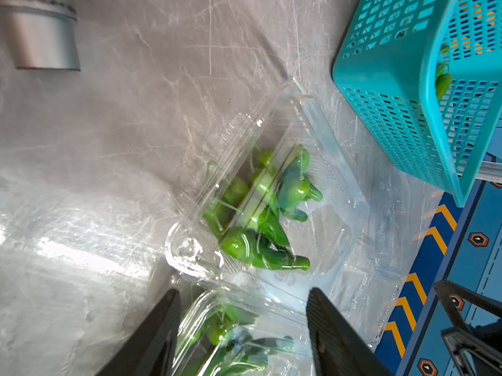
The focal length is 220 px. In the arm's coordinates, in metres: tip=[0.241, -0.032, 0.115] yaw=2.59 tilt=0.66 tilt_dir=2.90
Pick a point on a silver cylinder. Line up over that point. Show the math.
Silver cylinder: at (34, 5)
Where the gripper would land: (169, 214)
Error right in the picture ≈ -0.054 m
Error up in the picture ≈ 0.112 m
Picture right, in the arm's axes = (cos(yaw), sin(yaw)) = (cos(2.59), sin(2.59)) = (-0.852, 0.524)
Picture up, in the arm's axes = (-sin(yaw), cos(yaw)) = (-0.524, -0.852)
Move = error right × picture right + error up × picture up = -0.054 × (-0.852, 0.524) + 0.112 × (-0.524, -0.852) = (-0.013, -0.124) m
New position = tip + move = (0.241, -0.032) + (-0.013, -0.124) = (0.228, -0.156) m
Length of the move = √((-0.013)² + (-0.124)²) = 0.125 m
Lined up before moving (within 0.02 m)? 0.125 ≥ 0.02, so no
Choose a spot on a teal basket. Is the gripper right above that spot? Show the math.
Teal basket: at (433, 136)
Where the gripper would land: (169, 214)
Error right in the picture ≈ 0.201 m
Error up in the picture ≈ 0.052 m
Picture right, in the arm's axes = (cos(yaw), sin(yaw)) = (cos(2.59), sin(2.59)) = (-0.852, 0.524)
Picture up, in the arm's axes = (-sin(yaw), cos(yaw)) = (-0.524, -0.852)
Move = error right × picture right + error up × picture up = 0.201 × (-0.852, 0.524) + 0.052 × (-0.524, -0.852) = (-0.199, 0.061) m
New position = tip + move = (0.241, -0.032) + (-0.199, 0.061) = (0.042, 0.029) m
Length of the move = √((-0.199)² + 0.061²) = 0.208 m
Lined up (within 0.02 m)? 0.208 ≥ 0.02, so no
